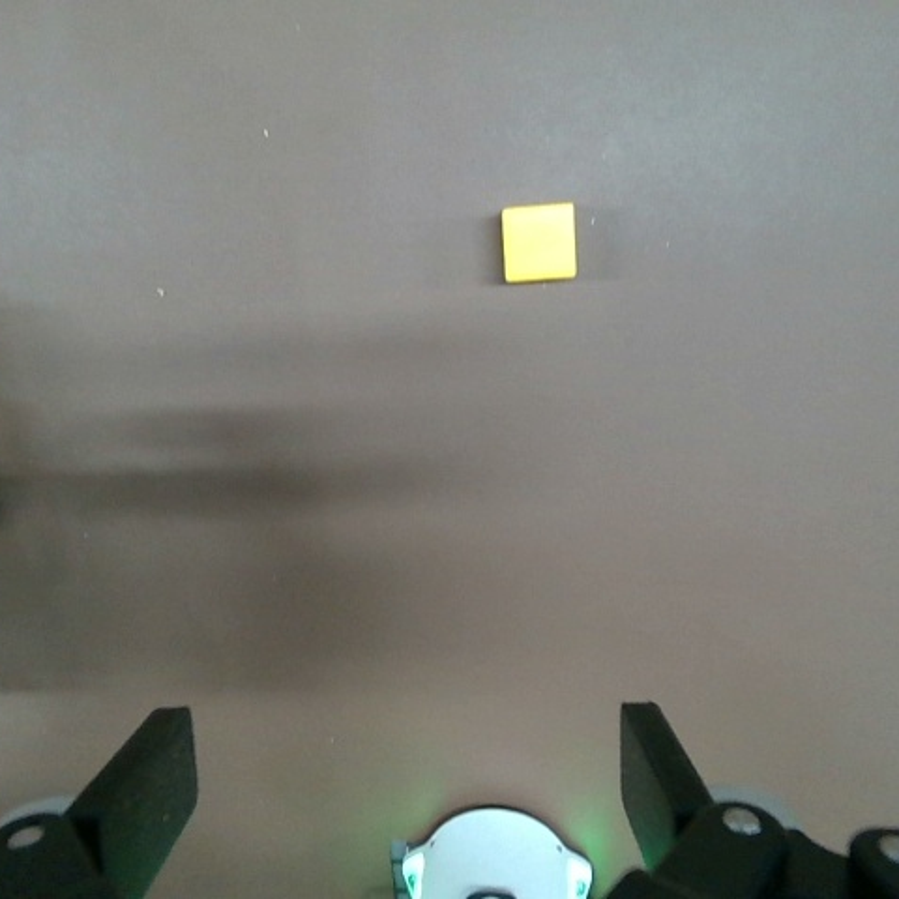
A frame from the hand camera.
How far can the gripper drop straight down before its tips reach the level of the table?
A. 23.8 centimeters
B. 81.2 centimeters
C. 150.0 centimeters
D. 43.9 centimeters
D.
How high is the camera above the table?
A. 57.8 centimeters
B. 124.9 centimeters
A.
